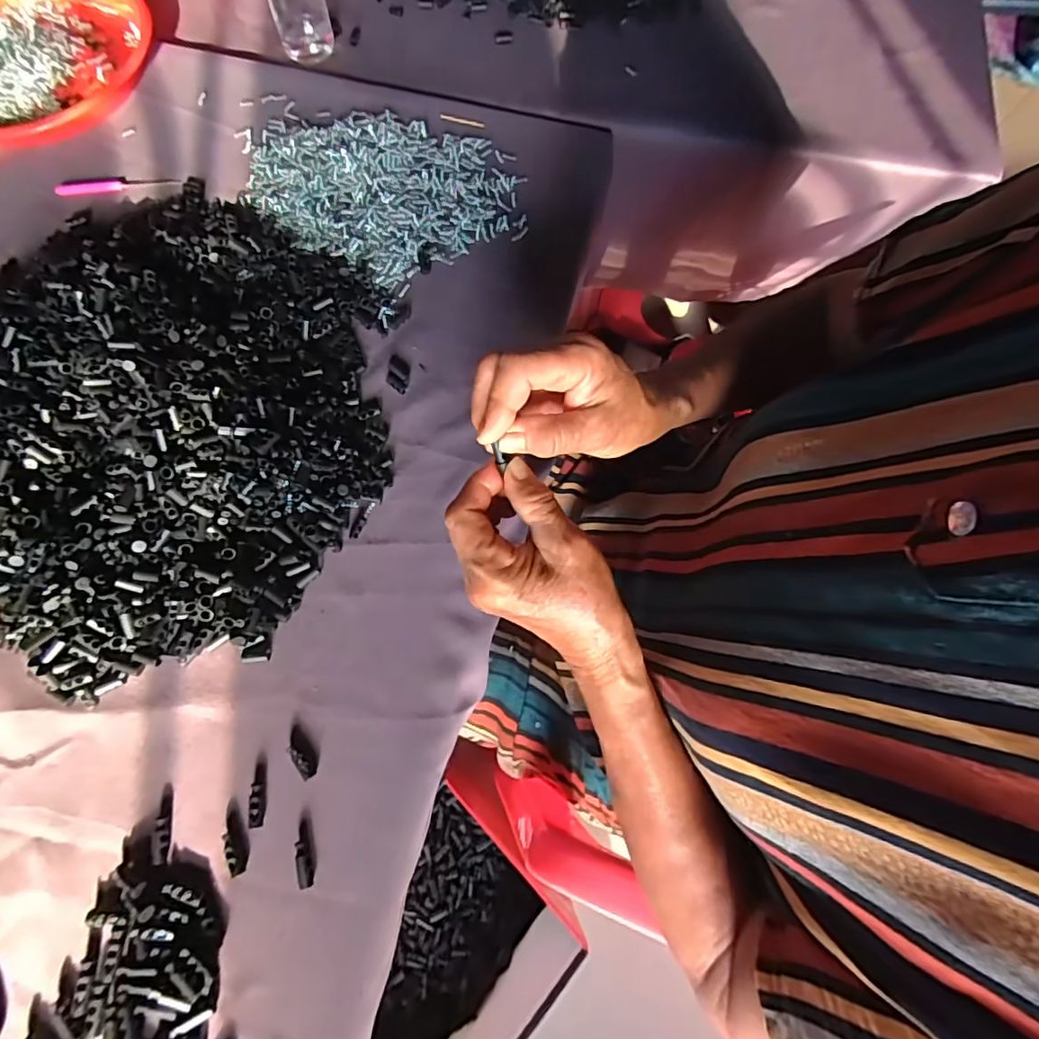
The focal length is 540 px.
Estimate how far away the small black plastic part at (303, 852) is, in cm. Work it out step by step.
Endpoints: (304, 813), (306, 889)
Actual span ≈ 4.7 cm
Span in pixels = √((306 − 304)² + (889 − 813)²) = 76 px
Distance = focal length × actual span ÷ span in pixels = 540 × 4.7 ÷ 76 = 33.4 cm
